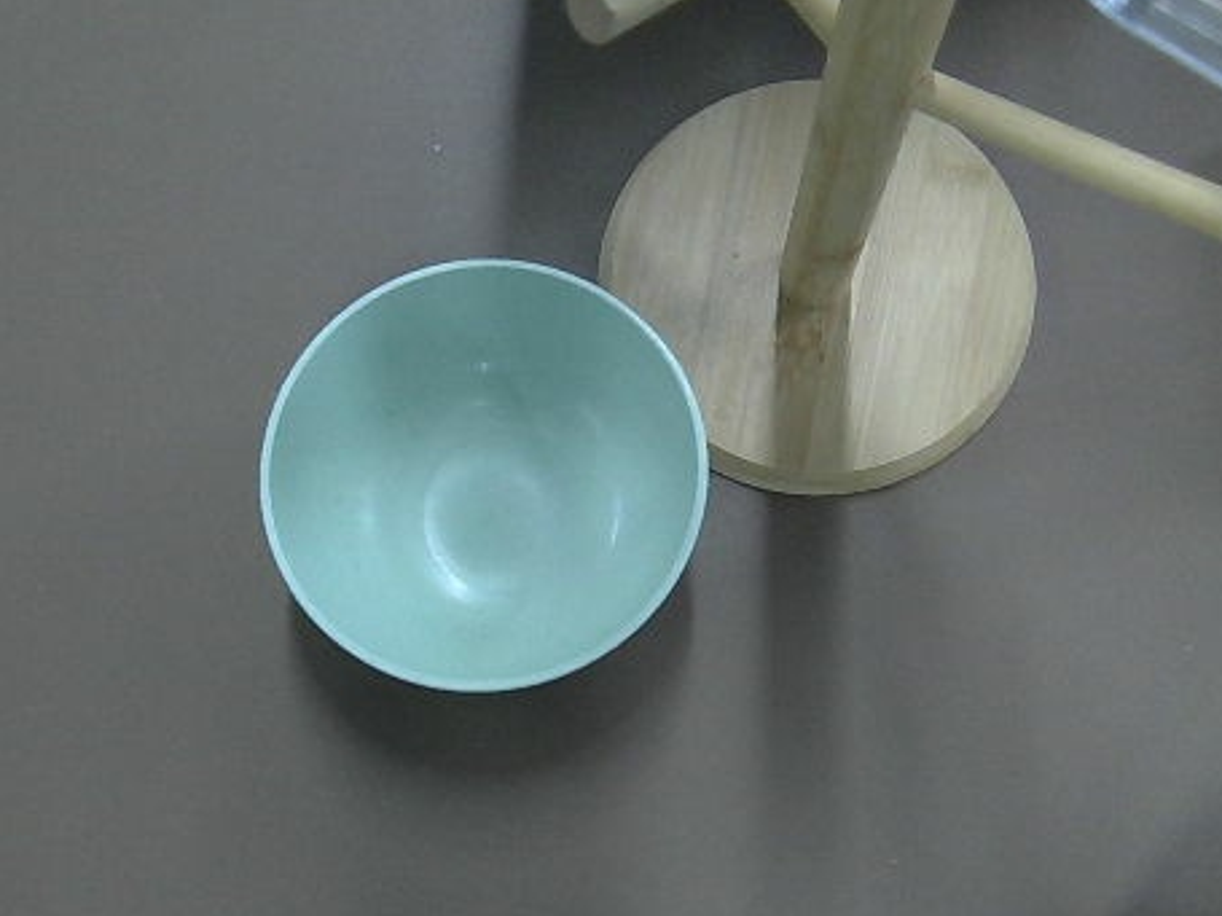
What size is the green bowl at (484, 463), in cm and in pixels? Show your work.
Physical span ≈ 13.3 cm
Edge pixels: (261, 475), (707, 475)
Apparent span = 707 − 261 = 446 px
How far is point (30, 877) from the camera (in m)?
0.408
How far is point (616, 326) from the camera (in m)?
0.383
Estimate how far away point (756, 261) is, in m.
0.429
